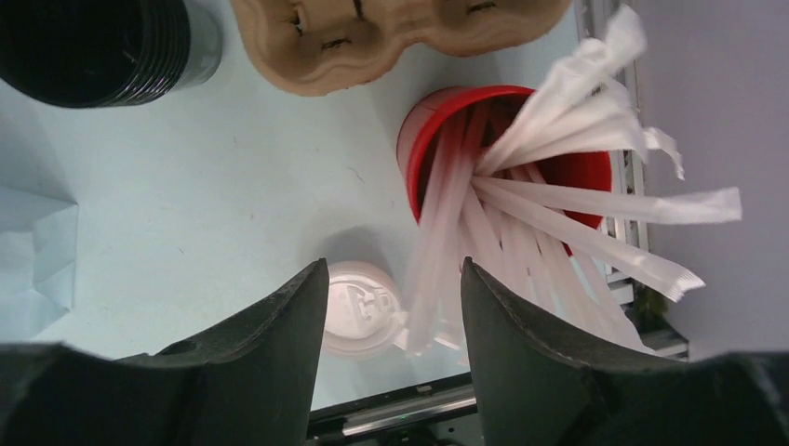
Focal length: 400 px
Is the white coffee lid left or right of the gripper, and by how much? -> Approximately 1.1in left.
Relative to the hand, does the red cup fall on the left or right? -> It's right for the red cup.
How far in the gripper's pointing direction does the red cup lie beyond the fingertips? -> About 3.3in along the axis.
